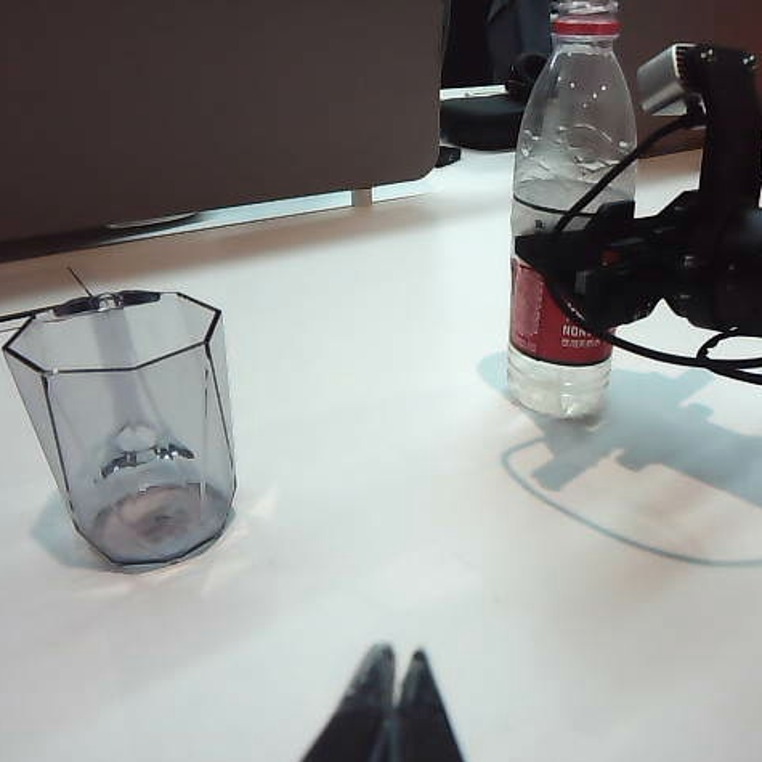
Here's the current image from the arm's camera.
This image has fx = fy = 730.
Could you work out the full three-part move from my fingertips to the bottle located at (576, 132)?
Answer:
58 mm to the right; 15 mm up; 312 mm forward
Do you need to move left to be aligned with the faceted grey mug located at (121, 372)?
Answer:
yes
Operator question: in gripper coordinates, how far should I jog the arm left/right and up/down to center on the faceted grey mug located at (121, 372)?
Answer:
122 mm to the left; 48 mm down
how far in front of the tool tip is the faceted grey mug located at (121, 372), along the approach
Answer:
174 mm
